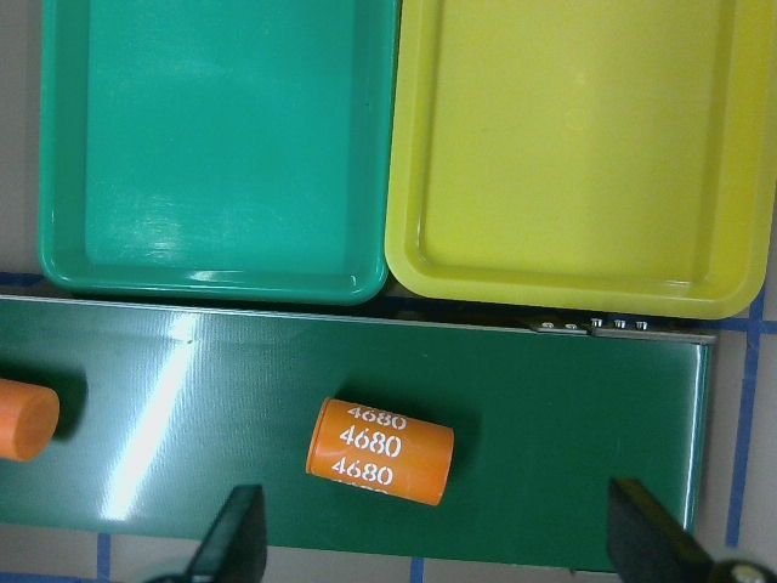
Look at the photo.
**Question:** After mirroring the image left-to-right, is the green tray @ x=216, y=132 on the right or left side?
**Answer:** Right.

**Question:** Which half of the picture (right or left) would you mask so that the part of the yellow tray @ x=584, y=151 disappears?
**Answer:** Right.

